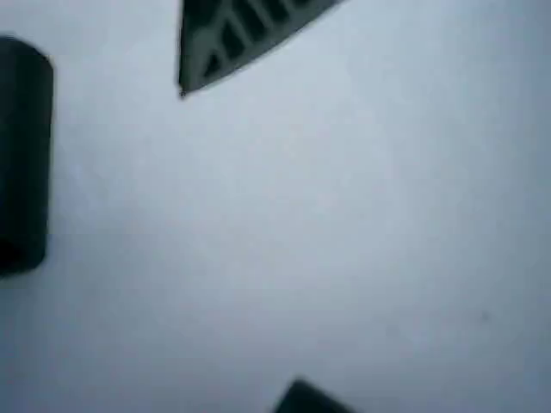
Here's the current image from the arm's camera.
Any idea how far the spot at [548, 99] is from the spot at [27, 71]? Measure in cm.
Close to 21.2 cm.
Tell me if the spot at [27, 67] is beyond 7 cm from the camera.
Yes.
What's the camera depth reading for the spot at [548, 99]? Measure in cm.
Close to 17.0 cm.
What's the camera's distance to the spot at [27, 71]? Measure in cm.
About 14.4 cm.
